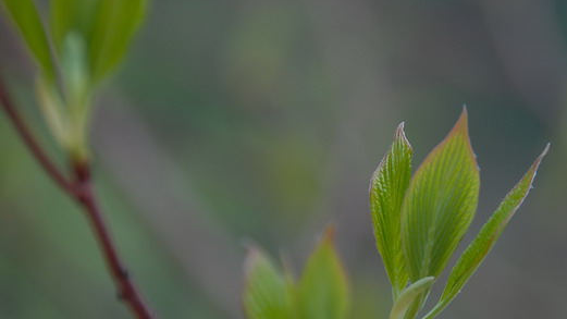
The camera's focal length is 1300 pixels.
Find the depth of the green leaf at (483, 241). (Unit: centimetres) Roughly is fine. Leave out the unit.
23
So how far away from us is the point at (435, 213) in this picture in centimetres? Roughly is fine. Leave out the unit.
23
Depth reading at the point at (93, 34) in centimetres? Roughly is fine. Leave out the unit.
28
Give the depth of the point at (77, 10) relative to the camera. (Unit: centimetres) Roughly is fine. Leave out the unit.
27
What depth would a depth sensor at the camera report for the leaf pair at branch tip at (433, 221) in centimetres? Roughly is fine. Leave out the unit.
23
